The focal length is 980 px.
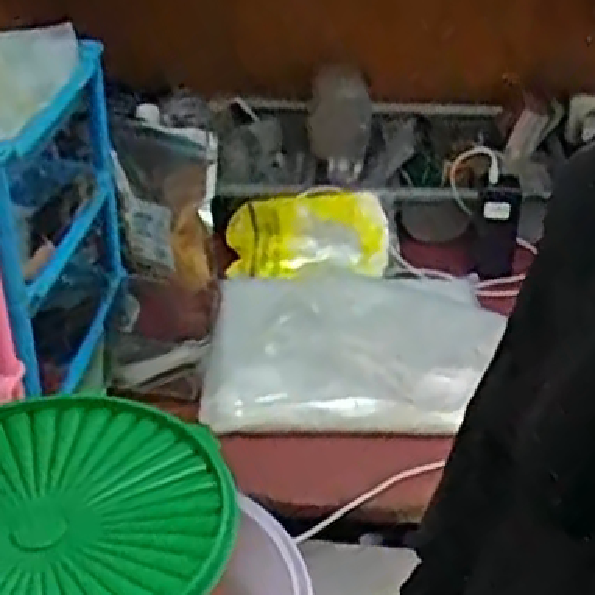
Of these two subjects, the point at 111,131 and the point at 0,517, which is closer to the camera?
the point at 0,517

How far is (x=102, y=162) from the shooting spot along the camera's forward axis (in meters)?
1.20

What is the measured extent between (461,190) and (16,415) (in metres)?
0.79

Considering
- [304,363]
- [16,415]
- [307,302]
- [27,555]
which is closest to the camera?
[27,555]

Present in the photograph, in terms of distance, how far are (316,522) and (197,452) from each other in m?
0.27

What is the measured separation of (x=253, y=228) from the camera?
1399mm

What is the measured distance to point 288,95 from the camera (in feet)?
5.13

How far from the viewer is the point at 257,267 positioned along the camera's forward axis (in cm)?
136.4

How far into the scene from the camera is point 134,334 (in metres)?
1.19

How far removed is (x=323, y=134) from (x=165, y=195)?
41.9 centimetres

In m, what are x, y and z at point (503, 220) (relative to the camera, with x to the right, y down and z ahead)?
(0.283, -0.106, 1.333)

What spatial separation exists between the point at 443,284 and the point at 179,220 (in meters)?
0.35

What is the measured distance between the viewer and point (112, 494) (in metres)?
0.68

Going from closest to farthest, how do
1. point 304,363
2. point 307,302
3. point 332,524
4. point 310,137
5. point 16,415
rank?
point 16,415, point 332,524, point 304,363, point 307,302, point 310,137

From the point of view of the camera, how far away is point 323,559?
35.79 inches

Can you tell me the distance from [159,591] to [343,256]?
797mm

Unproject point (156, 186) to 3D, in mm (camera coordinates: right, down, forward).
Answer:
(-176, -139, 1243)

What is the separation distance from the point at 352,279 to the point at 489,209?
8.61 inches

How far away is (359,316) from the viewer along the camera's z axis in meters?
1.17

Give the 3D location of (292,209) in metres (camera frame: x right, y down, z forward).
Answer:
(-0.007, -0.122, 1.368)

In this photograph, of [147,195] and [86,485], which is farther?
[147,195]

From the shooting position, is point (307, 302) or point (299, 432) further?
point (307, 302)

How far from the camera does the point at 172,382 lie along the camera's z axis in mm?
1130
